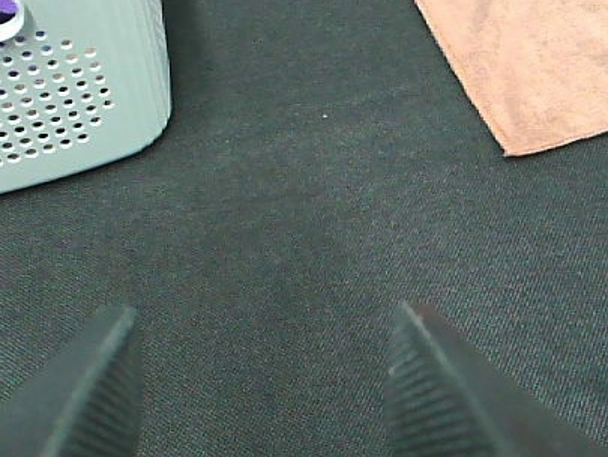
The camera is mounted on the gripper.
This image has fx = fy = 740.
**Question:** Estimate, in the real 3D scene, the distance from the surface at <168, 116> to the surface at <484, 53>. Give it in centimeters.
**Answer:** Somewhere around 22cm.

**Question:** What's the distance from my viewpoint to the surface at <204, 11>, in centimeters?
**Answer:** Roughly 54cm.

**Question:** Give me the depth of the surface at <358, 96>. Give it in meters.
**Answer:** Somewhere near 0.49m.

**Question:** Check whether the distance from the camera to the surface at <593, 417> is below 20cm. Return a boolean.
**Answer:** false

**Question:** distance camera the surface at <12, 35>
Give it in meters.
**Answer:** 0.34m or so.

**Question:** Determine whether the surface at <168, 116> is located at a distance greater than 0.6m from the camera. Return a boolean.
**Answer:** false

